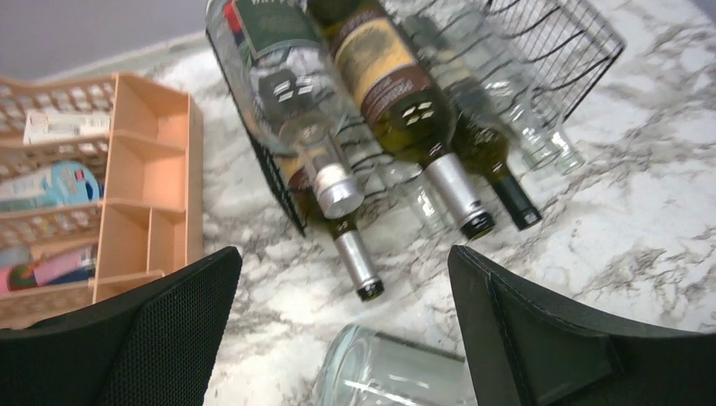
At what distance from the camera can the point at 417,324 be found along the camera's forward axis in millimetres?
401

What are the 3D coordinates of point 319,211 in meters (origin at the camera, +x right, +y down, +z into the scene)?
(-0.043, 0.004, 0.379)

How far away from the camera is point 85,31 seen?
1.623ft

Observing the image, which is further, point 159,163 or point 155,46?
point 155,46

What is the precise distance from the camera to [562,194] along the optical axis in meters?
0.46

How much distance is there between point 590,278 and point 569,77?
290 mm

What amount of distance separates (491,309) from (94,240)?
470 millimetres

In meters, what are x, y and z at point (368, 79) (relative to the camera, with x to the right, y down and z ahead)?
(0.006, -0.109, 0.311)

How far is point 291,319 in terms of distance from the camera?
40.4 cm

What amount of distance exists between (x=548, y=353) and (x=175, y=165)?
46.0 cm

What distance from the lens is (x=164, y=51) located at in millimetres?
548

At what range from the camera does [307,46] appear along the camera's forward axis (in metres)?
0.30

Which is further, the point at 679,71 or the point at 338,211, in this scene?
the point at 679,71

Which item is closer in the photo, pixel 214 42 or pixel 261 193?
pixel 214 42

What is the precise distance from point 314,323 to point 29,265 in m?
0.31

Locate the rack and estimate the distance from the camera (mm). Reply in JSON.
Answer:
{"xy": [279, 178], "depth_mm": 370}

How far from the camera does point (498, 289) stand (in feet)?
0.32

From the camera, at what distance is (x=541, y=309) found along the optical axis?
82mm
